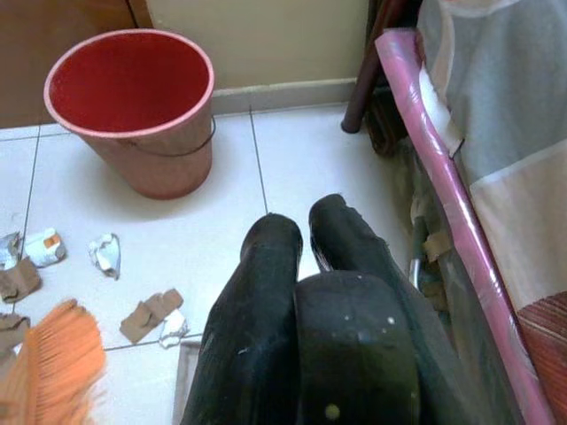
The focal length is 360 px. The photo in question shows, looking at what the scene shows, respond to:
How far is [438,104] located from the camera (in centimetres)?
57.0

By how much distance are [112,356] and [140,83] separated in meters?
0.572

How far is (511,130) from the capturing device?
43.7 centimetres

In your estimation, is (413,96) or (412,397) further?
(413,96)

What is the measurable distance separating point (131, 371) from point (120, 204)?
37.1 cm

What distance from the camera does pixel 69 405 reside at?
658mm

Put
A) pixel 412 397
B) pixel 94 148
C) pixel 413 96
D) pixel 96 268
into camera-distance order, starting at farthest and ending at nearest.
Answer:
pixel 96 268
pixel 94 148
pixel 413 96
pixel 412 397

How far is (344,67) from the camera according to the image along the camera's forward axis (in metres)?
0.930

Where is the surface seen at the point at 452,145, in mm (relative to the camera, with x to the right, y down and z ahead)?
(249, -90, 538)

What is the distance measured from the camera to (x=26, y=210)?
2.765 feet

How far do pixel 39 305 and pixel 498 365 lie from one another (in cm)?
83.1

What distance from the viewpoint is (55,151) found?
0.916 meters

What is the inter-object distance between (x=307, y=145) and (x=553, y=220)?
25.22 inches

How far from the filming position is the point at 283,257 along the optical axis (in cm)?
7.5

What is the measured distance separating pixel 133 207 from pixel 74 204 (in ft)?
0.438

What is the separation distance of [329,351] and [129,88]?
0.865 m

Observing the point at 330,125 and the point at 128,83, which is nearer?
the point at 128,83

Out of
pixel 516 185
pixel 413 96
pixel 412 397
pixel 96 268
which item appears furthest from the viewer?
pixel 96 268

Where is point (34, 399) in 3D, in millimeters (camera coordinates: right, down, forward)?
(-412, 320, 610)

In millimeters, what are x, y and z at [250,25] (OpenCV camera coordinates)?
(-70, -389, 783)

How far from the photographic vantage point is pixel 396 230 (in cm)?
85.8

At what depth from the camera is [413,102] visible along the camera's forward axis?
1.965ft

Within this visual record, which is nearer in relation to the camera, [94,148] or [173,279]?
[94,148]
